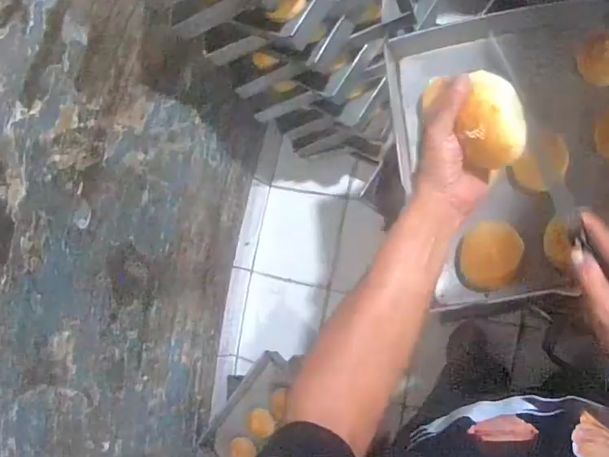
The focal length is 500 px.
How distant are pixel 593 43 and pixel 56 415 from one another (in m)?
1.352

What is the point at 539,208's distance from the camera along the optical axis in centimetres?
66.3

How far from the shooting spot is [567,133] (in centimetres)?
69.5

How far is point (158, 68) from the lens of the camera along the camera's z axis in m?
1.221

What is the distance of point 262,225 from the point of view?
1.716 meters

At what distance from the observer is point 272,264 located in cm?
170.4

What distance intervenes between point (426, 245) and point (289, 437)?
8.46 inches

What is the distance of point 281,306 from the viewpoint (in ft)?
5.464

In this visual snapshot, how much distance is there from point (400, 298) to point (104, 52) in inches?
37.05

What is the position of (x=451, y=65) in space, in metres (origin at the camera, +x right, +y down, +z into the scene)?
(0.244, -0.283, 0.802)

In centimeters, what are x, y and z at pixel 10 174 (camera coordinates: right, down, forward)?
(-61.3, -9.1, 88.3)

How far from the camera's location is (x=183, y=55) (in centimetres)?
129.5

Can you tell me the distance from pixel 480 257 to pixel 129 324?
0.947 m

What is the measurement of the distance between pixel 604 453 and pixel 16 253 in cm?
104.6

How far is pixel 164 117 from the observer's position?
4.230ft

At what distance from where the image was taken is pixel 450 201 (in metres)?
0.461

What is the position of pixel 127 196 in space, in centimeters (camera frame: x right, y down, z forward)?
(-45.5, -7.2, 120.6)
